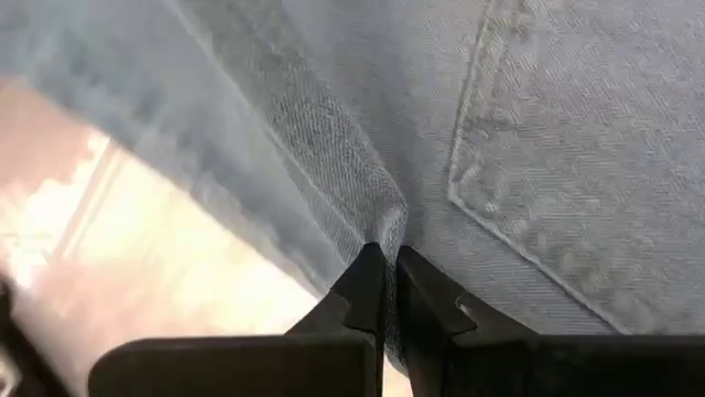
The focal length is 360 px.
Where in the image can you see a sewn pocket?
(573, 167)

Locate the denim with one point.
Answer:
[380, 226]

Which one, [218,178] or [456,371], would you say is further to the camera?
[218,178]

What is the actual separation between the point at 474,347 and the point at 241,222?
153 mm

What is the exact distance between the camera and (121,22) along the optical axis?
208 mm

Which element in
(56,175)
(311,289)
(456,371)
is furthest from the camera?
(56,175)

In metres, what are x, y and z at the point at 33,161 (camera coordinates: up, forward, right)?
(0.028, 0.248, -0.226)

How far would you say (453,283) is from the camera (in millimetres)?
79

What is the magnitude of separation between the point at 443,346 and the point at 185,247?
18.1 centimetres

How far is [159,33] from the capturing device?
0.197m

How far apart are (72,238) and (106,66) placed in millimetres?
113

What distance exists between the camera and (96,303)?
22.1 cm

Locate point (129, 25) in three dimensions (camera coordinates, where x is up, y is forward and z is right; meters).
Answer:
(0.103, 0.206, -0.132)

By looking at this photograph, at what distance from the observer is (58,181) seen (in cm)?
23.9

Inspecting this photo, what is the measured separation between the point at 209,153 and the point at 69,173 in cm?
12.4

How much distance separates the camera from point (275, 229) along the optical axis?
0.567 ft

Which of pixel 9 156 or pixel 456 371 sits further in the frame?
pixel 9 156

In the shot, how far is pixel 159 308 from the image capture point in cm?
20.6

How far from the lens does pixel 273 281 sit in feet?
0.604
